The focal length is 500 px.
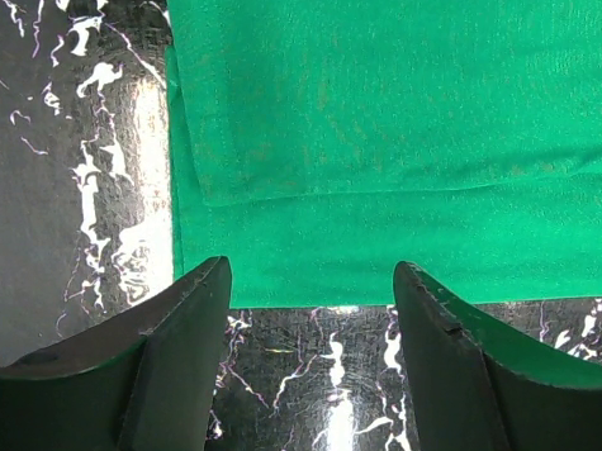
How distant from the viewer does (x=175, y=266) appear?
25.4 centimetres

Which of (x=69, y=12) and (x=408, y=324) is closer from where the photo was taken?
(x=408, y=324)

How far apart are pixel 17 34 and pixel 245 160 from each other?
0.112 m

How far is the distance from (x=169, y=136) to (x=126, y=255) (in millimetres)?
65

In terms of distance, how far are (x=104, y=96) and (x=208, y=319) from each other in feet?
0.492

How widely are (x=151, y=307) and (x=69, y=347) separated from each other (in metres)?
0.023

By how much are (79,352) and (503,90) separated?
0.227m

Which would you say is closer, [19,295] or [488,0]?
[488,0]

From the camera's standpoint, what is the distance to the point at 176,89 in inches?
8.93

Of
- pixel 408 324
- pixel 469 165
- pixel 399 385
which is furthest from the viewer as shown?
pixel 399 385

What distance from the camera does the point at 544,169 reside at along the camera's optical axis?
0.833ft

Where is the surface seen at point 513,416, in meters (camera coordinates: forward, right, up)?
(0.066, 0.029, -0.026)

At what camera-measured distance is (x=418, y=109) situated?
0.239 metres

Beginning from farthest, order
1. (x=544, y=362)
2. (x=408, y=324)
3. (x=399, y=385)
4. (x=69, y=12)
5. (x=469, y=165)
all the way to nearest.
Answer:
(x=399, y=385)
(x=469, y=165)
(x=69, y=12)
(x=408, y=324)
(x=544, y=362)

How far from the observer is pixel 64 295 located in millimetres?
256

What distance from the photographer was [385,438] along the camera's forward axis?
30.9 cm

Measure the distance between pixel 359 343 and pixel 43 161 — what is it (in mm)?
189

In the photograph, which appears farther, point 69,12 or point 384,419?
point 384,419

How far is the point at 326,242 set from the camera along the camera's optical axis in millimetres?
256

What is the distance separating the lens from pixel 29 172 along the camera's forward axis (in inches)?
9.23

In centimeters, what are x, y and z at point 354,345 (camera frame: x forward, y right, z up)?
(28.4, 3.1, -6.8)

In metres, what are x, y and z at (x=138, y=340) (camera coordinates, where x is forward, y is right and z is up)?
(0.085, -0.027, -0.019)

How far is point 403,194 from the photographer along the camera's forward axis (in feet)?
0.829
